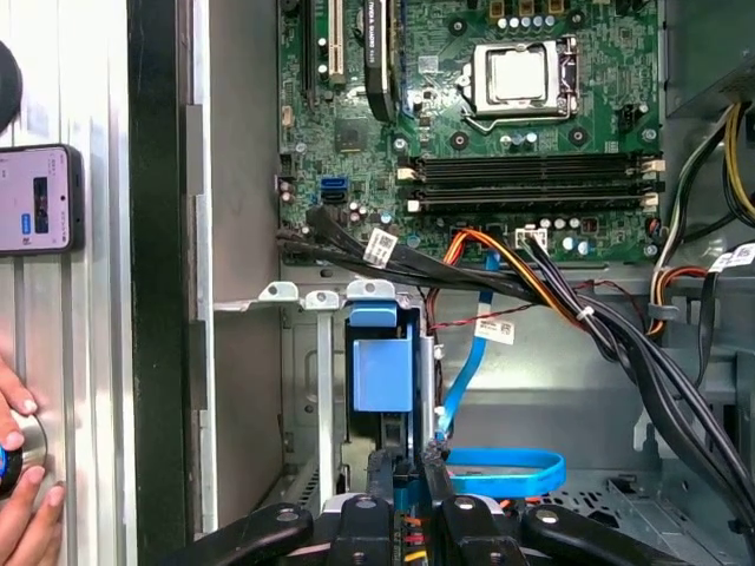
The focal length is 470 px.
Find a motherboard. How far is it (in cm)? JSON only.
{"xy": [439, 117], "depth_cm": 30.4}
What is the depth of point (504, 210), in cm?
29.2
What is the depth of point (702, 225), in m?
0.297
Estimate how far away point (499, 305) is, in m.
0.318
